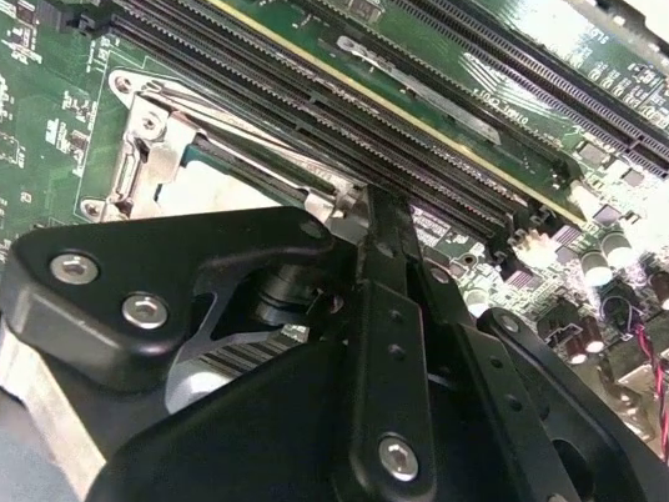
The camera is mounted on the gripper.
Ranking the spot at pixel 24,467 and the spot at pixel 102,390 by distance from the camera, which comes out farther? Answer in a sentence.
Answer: I'd go with the spot at pixel 24,467.
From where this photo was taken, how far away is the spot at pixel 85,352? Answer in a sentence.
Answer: It's 6.7 cm away.
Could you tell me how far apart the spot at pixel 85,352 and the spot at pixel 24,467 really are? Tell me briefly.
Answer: Around 15.5 cm, point to point.
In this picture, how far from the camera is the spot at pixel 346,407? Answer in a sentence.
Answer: Its depth is about 7.1 cm.
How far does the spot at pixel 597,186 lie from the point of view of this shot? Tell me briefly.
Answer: Somewhere near 14.7 cm.
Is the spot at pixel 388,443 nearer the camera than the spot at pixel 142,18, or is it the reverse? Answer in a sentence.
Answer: The spot at pixel 388,443 is closest.
